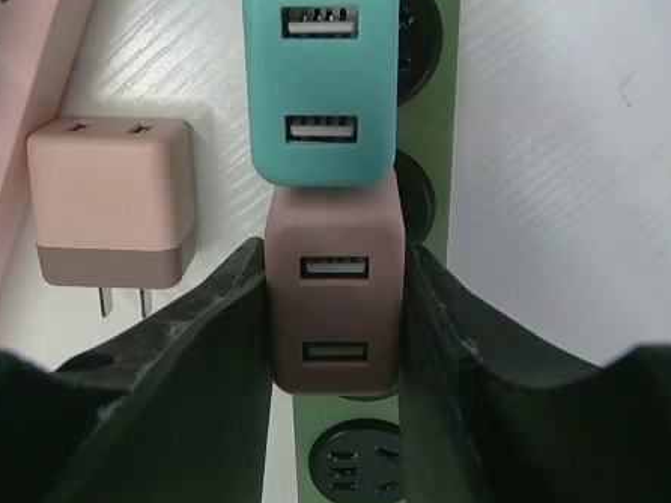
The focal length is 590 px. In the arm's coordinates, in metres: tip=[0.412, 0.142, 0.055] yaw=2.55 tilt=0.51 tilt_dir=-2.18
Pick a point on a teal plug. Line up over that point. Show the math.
Teal plug: at (318, 6)
Where the gripper would land: (336, 248)
Gap right in the picture ~ -0.003 m
Gap up in the picture ~ 0.062 m
Picture right, in the arm's axes = (cos(yaw), sin(yaw)) = (cos(2.55), sin(2.55)) = (-0.830, 0.558)
Picture up, in the arm's axes = (-sin(yaw), cos(yaw)) = (-0.558, -0.830)
Move = gap right * picture right + gap up * picture up = -0.003 * (-0.830, 0.558) + 0.062 * (-0.558, -0.830) = (-0.032, -0.053) m
Target = tip + move = (0.412, 0.142) + (-0.032, -0.053) = (0.380, 0.089) m
Length of the move = sqrt((-0.032)**2 + (-0.053)**2) = 0.062 m
Lined up already (within 0.02 m)? 0.062 >= 0.02, so no
